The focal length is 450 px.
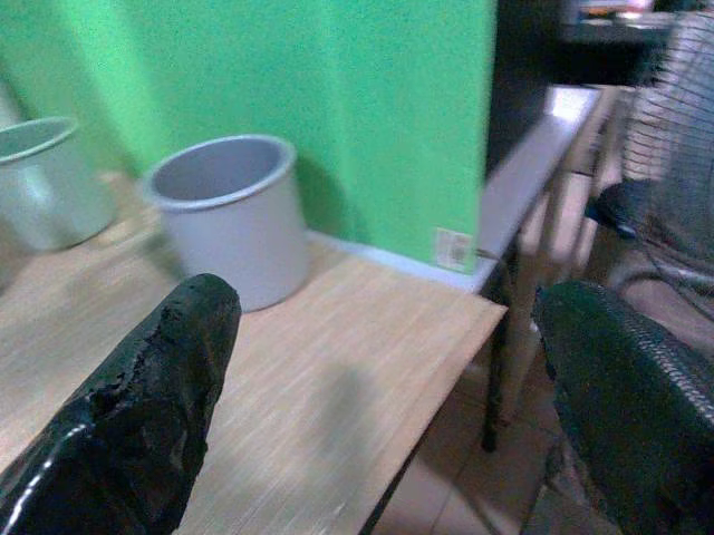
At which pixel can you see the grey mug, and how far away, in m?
(229, 217), 0.216 m

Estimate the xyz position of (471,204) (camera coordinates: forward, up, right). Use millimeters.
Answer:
(231, 31, 59)

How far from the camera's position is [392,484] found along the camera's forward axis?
178 mm

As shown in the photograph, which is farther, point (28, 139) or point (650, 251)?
point (650, 251)

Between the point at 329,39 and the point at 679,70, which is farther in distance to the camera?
the point at 679,70

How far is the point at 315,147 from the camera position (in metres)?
0.27

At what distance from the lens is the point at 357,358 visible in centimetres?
22.3

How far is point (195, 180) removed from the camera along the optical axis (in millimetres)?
270

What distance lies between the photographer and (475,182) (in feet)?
0.73

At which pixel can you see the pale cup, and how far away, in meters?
(39, 178), 0.309 meters

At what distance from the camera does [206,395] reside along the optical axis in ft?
0.26

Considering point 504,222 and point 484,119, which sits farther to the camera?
point 504,222

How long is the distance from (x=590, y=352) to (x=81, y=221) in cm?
37.0

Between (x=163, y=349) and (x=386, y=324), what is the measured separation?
17.7 centimetres

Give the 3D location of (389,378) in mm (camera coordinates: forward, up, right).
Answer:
(211, -54, 16)

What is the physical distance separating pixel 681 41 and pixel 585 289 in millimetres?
419

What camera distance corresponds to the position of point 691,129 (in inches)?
15.11

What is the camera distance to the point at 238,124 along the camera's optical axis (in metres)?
0.29

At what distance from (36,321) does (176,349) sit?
271 millimetres
